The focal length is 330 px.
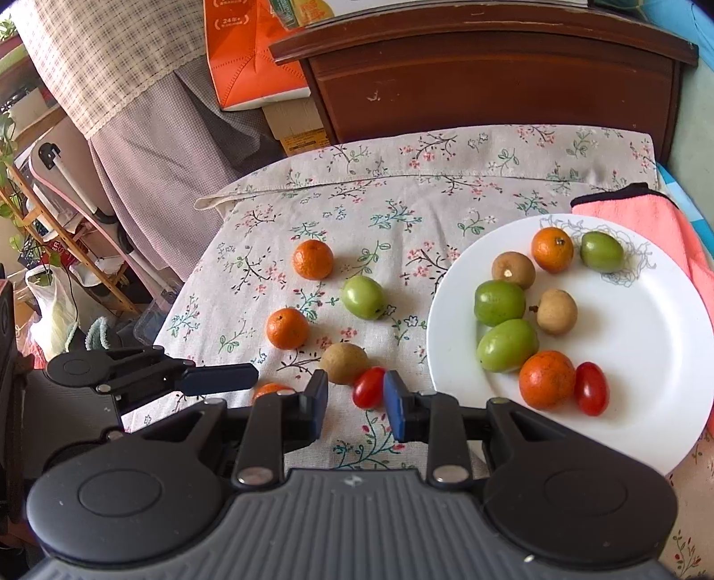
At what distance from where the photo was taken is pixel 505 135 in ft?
0.934

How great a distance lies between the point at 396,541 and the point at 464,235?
0.811 feet

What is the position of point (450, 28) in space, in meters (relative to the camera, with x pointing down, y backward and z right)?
(-0.256, -0.225, 0.093)

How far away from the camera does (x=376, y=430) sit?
0.596 ft

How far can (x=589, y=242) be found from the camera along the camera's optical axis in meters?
0.181

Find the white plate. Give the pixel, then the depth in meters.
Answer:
[625, 357], 0.148 meters

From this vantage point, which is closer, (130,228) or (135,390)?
(135,390)

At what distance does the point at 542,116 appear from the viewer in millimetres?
279

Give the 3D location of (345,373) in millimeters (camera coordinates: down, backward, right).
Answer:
(43, -193, -4)

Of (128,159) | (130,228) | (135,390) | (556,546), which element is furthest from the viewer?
(130,228)

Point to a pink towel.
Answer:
(661, 214)

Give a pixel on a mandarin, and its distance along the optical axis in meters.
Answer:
(552,249), 0.188 meters

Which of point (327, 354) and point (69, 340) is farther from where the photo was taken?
point (69, 340)

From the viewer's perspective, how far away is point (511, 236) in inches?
8.83

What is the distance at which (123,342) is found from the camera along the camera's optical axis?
2.159 feet

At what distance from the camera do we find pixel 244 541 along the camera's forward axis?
0.127 feet

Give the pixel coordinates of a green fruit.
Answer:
(601,251)

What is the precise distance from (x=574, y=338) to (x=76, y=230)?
0.919 meters

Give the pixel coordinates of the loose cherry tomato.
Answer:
(368, 387)

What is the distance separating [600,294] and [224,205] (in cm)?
43.5

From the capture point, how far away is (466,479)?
2.15 inches

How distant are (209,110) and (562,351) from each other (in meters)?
0.579
